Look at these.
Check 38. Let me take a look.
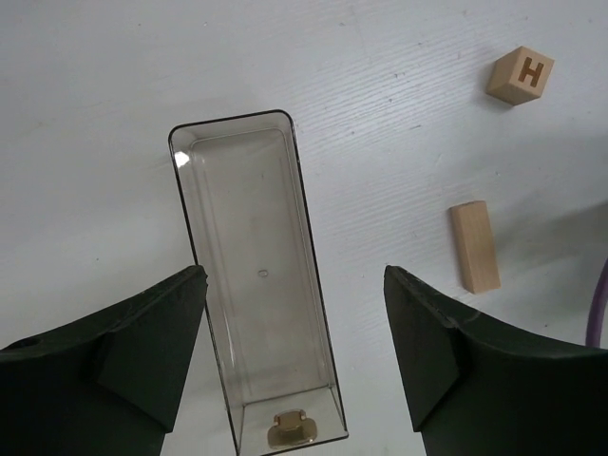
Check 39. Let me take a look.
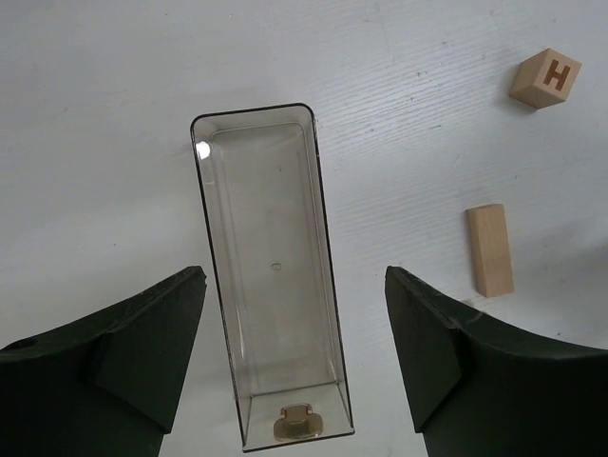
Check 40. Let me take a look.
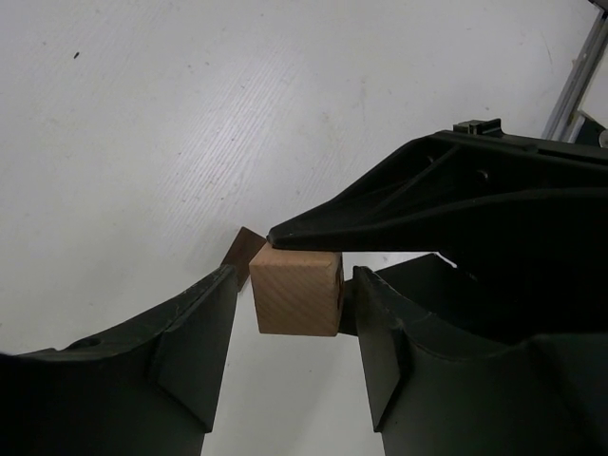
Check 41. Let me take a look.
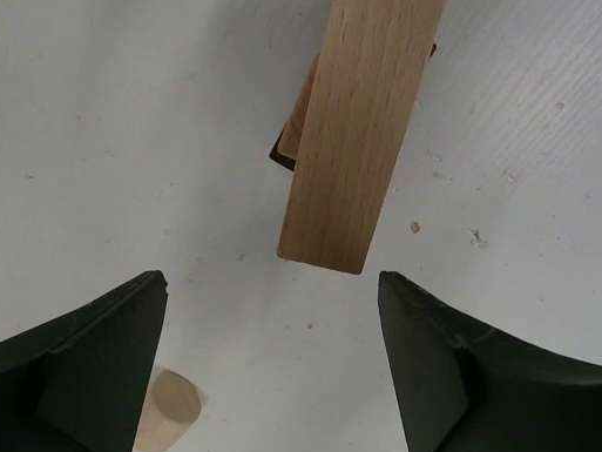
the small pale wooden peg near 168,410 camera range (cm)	22.2
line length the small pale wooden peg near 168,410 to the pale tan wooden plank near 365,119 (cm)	18.0
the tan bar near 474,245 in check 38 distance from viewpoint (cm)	30.6
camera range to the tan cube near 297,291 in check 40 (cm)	12.7
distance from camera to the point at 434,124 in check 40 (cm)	44.9
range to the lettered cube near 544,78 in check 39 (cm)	27.4
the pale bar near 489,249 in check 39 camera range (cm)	30.3
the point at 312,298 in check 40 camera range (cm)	12.7
